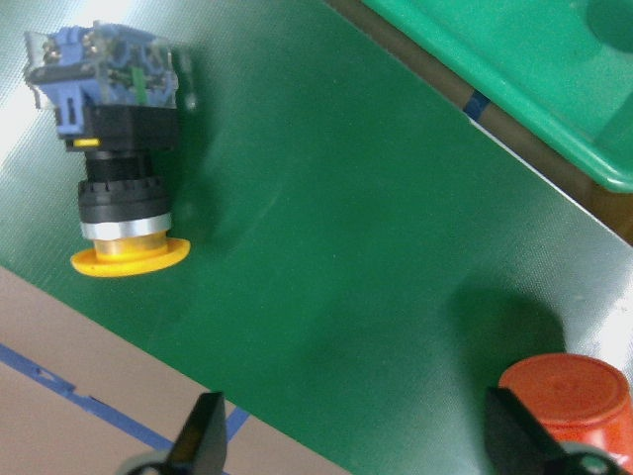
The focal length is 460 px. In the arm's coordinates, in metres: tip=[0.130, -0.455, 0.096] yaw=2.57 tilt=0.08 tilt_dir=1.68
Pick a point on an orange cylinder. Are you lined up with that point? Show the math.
Orange cylinder: at (577, 395)
Where the gripper would land: (342, 360)
Error right in the picture ≈ 0.082 m
Error up in the picture ≈ -0.002 m
Picture right, in the arm's axes = (cos(yaw), sin(yaw)) = (cos(2.57), sin(2.57)) = (-0.841, 0.541)
Picture up, in the arm's axes = (-sin(yaw), cos(yaw)) = (-0.541, -0.841)
Move = error right * picture right + error up * picture up = 0.082 * (-0.841, 0.541) + (-0.002) * (-0.541, -0.841) = (-0.068, 0.046) m
Goal = tip + move = (0.130, -0.455) + (-0.068, 0.046) = (0.062, -0.409) m
Length of the move = sqrt((-0.068)^2 + 0.046^2) = 0.082 m
Lined up (within 0.02 m)? 0.082 >= 0.02, so no
